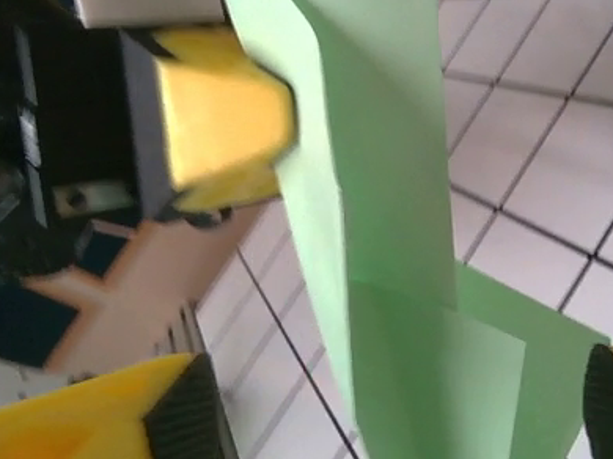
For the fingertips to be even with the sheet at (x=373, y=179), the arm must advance 6.2 centimeters.
